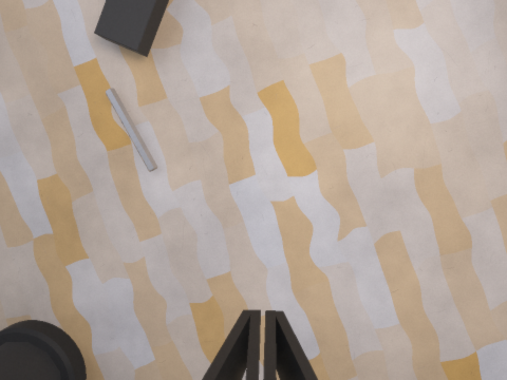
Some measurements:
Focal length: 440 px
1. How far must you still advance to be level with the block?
26.8 centimeters or so.
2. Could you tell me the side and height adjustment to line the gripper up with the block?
10.2 centimeters left and 5.4 centimeters up in the tool frame.
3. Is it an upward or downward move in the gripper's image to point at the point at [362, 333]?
Direction: down.
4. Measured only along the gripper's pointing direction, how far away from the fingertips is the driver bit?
25.7 centimeters from the fingertips.
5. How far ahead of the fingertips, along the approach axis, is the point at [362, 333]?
Estimated 19.7 centimeters.
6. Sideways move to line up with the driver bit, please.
It comes to 10.8 centimeters left.
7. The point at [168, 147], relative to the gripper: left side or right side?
I'm going with left.
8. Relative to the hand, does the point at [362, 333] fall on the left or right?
Right, judging by the image.
